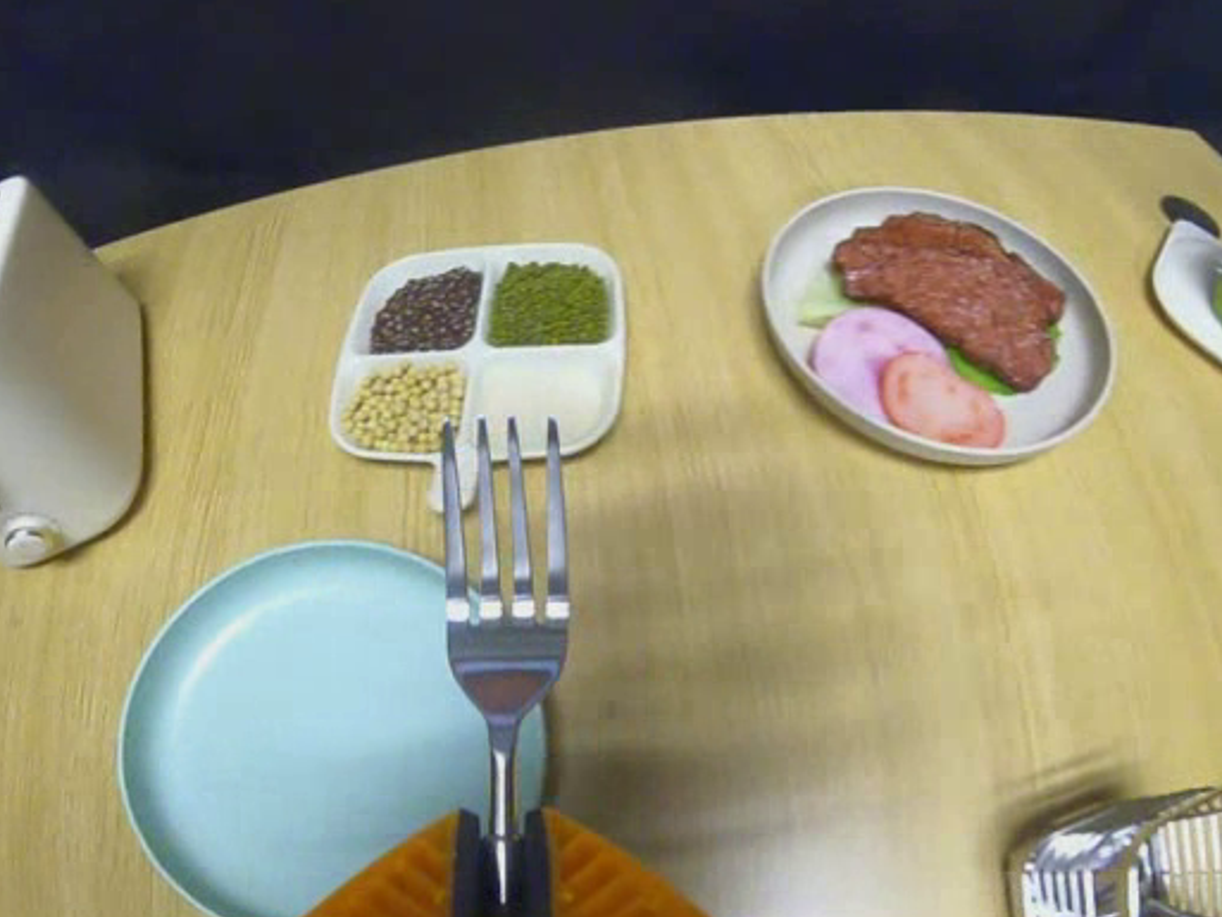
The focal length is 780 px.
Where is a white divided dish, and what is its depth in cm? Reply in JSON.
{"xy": [532, 384], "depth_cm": 40.4}
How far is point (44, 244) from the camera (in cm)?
38.7
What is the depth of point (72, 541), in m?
0.408
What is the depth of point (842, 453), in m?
0.359
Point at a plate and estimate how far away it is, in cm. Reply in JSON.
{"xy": [1049, 415], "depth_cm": 33.1}
